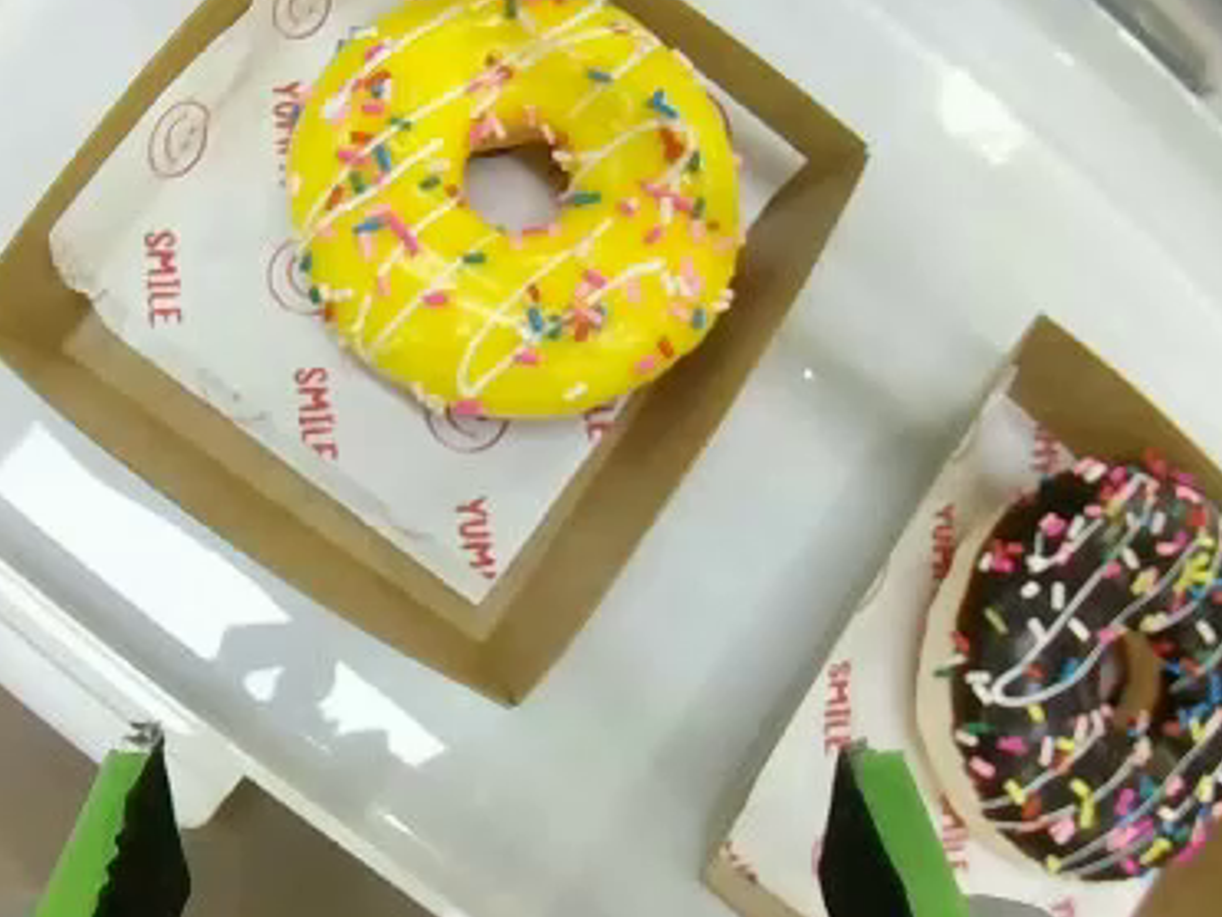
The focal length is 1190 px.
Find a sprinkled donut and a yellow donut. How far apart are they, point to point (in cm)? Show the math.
Sprinkled donut: at (1095, 665), depth ≈ 22.0 cm
Yellow donut: at (550, 320), depth ≈ 22.4 cm
Gap across the image ≈ 13.3 cm
Depth gap = 22.4 − 22.0 = 0.4 cm
Distance = √(gap across the image² + depth gap²) = √(13.3² + 0.4²) = 13.3 cm
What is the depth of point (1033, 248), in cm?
27.7
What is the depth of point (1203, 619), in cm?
22.8
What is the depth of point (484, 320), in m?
0.223
